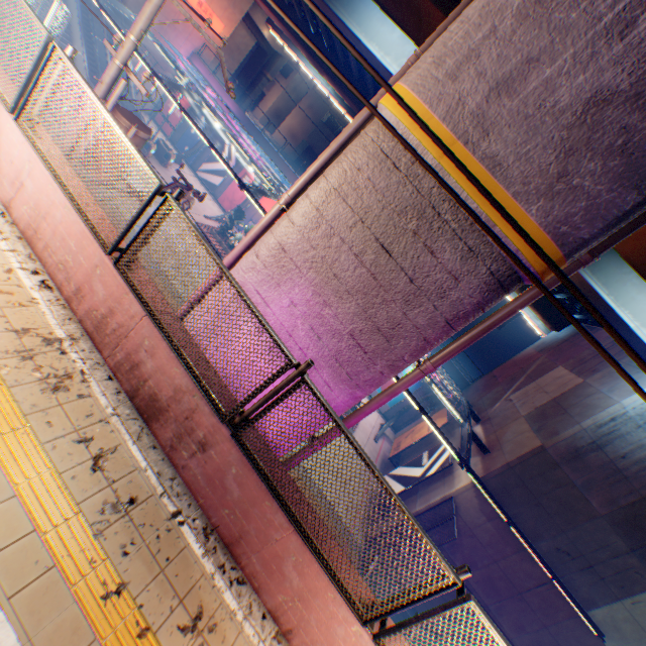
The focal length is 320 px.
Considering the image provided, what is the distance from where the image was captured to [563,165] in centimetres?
372

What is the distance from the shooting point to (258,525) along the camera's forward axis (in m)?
3.68

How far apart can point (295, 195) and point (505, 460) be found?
13550 millimetres

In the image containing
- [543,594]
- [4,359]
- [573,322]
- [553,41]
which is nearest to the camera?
[573,322]

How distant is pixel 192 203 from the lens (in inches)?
406

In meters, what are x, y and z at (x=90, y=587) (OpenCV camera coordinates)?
(-2.01, 2.29, 2.80)

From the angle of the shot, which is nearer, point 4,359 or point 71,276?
point 4,359

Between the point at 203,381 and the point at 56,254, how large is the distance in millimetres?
2811

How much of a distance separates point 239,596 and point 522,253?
205 inches

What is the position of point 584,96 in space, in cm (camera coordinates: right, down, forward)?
(292, -253, 360)

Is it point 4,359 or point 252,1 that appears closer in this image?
point 4,359

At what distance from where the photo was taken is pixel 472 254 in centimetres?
418

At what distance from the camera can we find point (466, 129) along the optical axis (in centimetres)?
401

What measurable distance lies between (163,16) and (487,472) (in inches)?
1515

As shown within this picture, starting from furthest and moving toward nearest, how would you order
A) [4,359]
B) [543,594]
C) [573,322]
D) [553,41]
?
[543,594] > [553,41] > [4,359] > [573,322]

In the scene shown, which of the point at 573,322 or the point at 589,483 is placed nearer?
the point at 573,322

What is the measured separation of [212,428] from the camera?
377cm

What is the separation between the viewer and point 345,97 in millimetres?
24797

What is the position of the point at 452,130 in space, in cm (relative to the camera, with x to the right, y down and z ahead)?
(163, -242, 406)

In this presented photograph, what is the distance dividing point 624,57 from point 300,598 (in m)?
6.86

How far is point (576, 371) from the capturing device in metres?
15.4

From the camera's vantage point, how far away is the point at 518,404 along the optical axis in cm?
1661

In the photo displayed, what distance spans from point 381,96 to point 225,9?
115 feet
